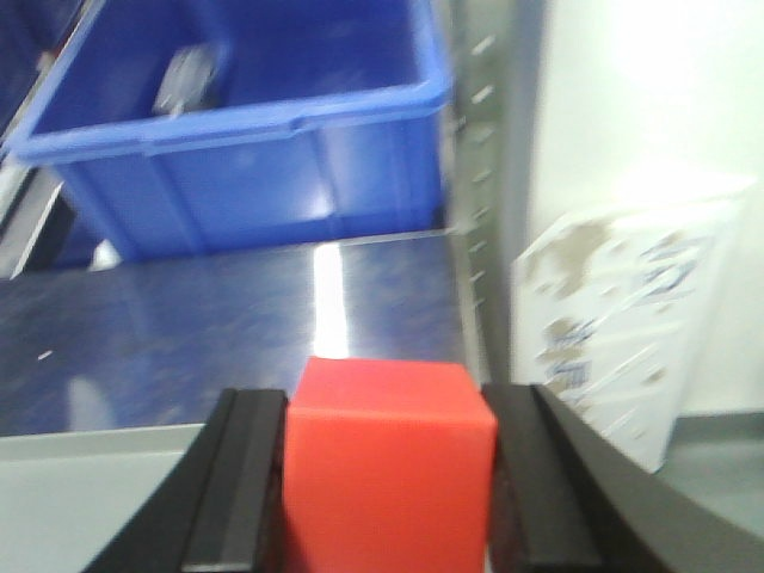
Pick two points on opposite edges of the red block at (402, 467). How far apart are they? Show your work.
Physical span ≈ 3.4 cm
Edges: (284, 465), (491, 470)
Span in the image = √((491 − 284)² + (470 − 465)²) = 207 px
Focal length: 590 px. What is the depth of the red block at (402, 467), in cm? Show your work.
Depth = focal length × physical span ÷ span in the image = 590 × 3.4 ÷ 207 = 9.7 cm
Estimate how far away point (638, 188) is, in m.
0.777
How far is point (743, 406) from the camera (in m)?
1.156
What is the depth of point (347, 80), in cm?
78.0
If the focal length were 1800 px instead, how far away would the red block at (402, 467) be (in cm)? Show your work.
Depth = focal length × physical span ÷ span in the image = 1800 × 3.4 ÷ 207 = 29.6 cm
